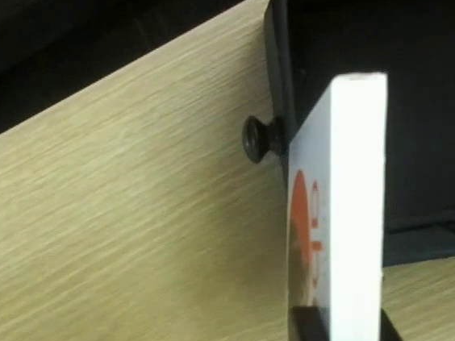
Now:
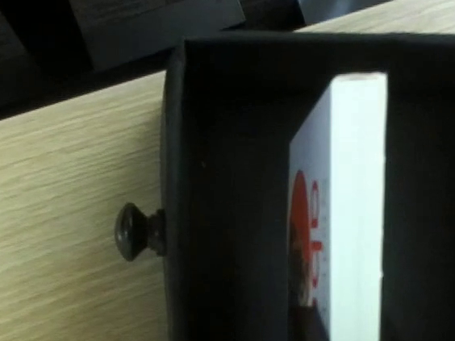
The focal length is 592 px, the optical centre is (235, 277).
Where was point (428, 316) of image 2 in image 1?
out of view
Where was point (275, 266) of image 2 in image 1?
hidden
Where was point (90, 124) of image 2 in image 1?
[203, 53]
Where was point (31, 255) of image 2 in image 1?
[173, 170]
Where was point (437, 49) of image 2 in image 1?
out of view
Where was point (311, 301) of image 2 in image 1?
moved
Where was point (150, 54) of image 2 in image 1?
out of view
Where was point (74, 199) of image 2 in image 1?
[200, 118]
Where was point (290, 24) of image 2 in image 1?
out of view
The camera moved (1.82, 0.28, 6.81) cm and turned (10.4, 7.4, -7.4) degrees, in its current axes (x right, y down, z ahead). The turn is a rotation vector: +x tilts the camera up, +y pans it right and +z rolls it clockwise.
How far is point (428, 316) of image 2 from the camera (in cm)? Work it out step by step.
In image 1: out of view, so can't triangulate
Depth by eye ≈ 28.5 cm
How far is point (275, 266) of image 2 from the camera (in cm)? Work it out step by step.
In image 1: hidden, so can't triangulate
Depth by eye ≈ 27.8 cm
